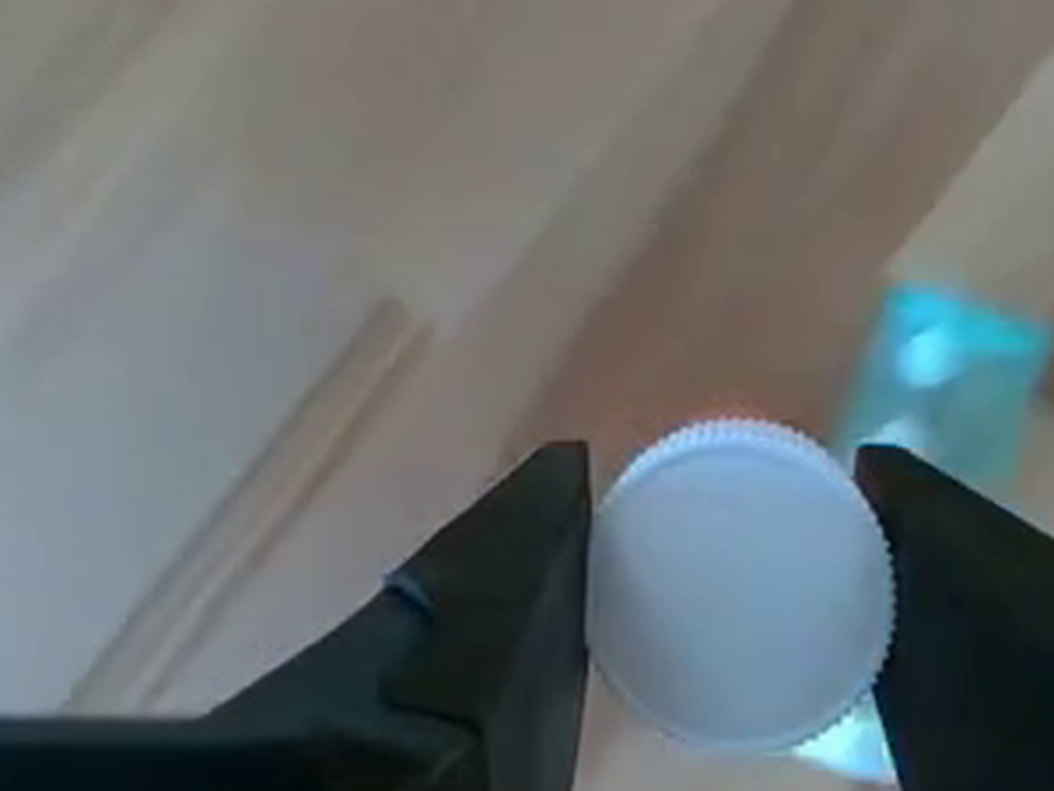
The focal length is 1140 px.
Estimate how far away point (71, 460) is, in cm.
17.3
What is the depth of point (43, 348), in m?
0.173
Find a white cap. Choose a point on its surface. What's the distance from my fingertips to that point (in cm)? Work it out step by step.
Where the fingertips would meet: at (742, 501), depth ≈ 11.0 cm
White cap: at (744, 575), depth ≈ 9.4 cm
Forward = object depth - fingertip depth = 9.4 - 11.0 = -1.6 cm
Right of the fingertips ≈ -0.1 cm
Down from the fingertips ≈ 0.3 cm
Straight-line distance = sqrt(forward^2 + right^2 + down^2) = sqrt((-1.6)^2 + (-0.1)^2 + 0.3^2) = 1.6 cm
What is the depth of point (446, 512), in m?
0.173
